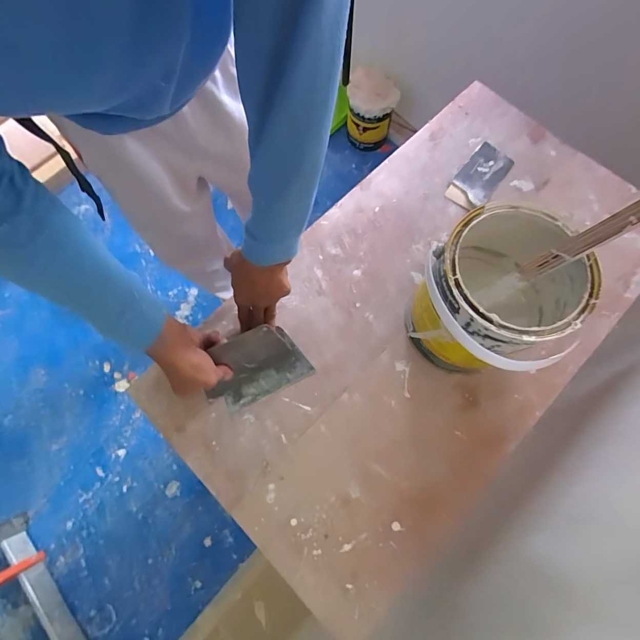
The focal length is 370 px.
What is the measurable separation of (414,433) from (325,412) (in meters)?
0.135

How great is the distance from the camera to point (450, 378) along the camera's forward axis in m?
0.568

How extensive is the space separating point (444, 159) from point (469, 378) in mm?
399

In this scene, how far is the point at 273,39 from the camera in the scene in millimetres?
257

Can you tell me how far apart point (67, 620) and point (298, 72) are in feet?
4.689

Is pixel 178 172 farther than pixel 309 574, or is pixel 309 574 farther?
pixel 178 172

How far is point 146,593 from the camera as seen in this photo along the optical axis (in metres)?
1.052

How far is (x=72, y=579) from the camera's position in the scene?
1066 millimetres

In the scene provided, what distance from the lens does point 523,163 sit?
688 millimetres

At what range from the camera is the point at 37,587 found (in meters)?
1.015

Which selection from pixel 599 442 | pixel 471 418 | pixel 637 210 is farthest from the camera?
pixel 599 442

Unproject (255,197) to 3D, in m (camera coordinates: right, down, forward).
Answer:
(-0.069, -0.131, 0.395)

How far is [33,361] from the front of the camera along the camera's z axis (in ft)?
4.138

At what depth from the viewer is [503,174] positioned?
670mm

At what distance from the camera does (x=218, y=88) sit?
53.8 cm

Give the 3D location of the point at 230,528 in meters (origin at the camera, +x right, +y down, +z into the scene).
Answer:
(-0.264, 0.617, 1.087)

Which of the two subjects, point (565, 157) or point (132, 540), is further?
point (132, 540)

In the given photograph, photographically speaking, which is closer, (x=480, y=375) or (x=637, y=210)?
(x=637, y=210)

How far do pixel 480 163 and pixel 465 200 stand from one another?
88 millimetres

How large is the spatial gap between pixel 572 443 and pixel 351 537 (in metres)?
0.646

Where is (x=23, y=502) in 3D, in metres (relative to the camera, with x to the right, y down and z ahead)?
(-0.906, 0.557, 1.124)

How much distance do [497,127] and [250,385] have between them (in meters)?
0.681

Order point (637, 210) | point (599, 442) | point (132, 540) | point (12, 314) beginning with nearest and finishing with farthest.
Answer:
point (637, 210) < point (599, 442) < point (132, 540) < point (12, 314)
